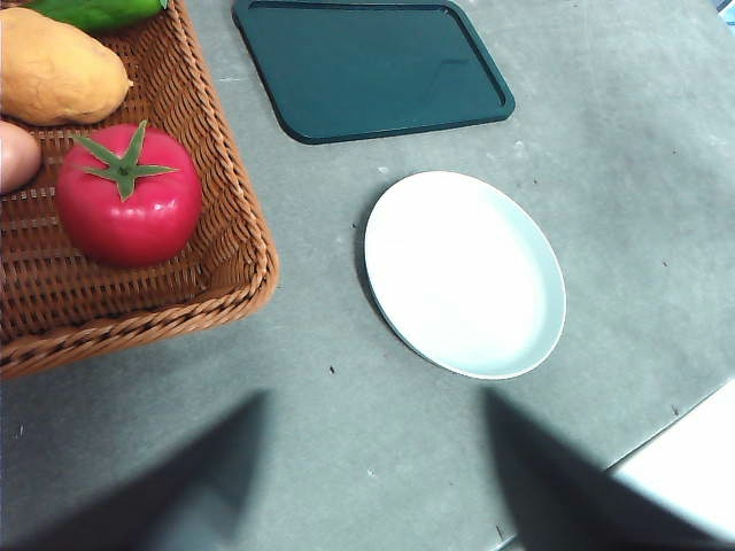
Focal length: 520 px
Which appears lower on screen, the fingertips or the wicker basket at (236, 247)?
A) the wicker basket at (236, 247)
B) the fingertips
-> B) the fingertips
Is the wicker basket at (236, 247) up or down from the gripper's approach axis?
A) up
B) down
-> B) down
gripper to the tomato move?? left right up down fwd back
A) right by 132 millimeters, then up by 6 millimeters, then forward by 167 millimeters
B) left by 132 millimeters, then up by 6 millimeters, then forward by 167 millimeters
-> B) left by 132 millimeters, then up by 6 millimeters, then forward by 167 millimeters
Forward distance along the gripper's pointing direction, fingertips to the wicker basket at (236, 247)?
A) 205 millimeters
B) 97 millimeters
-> A) 205 millimeters
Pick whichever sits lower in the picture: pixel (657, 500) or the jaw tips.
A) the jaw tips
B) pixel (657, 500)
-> B) pixel (657, 500)
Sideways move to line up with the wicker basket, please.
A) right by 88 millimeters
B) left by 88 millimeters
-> B) left by 88 millimeters
